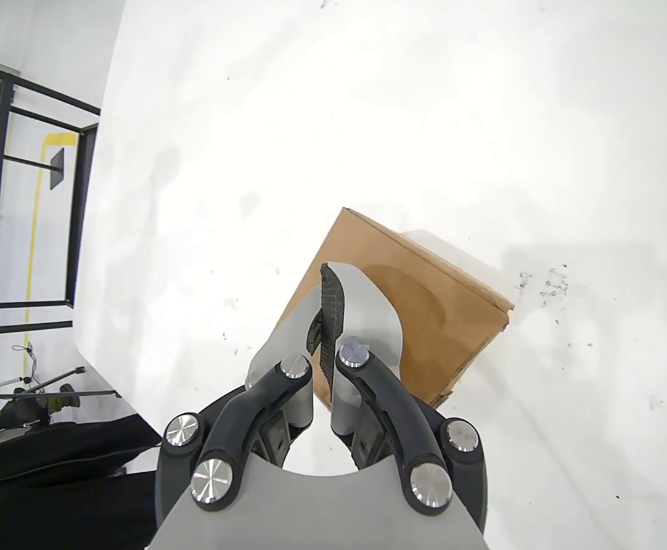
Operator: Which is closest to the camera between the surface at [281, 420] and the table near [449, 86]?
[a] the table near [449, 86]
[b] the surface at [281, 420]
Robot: b
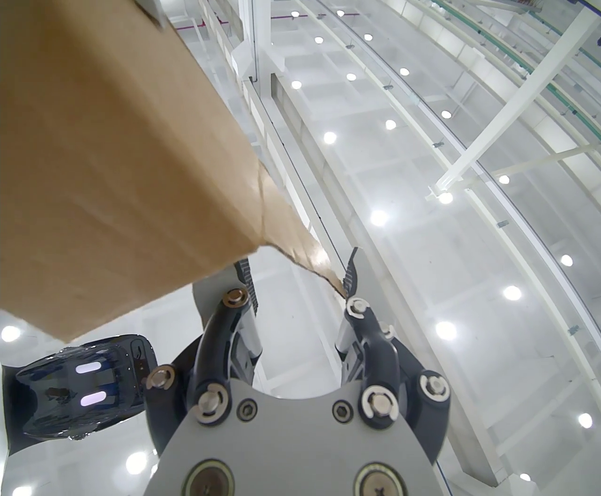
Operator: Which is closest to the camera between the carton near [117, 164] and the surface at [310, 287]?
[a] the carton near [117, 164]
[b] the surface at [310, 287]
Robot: a
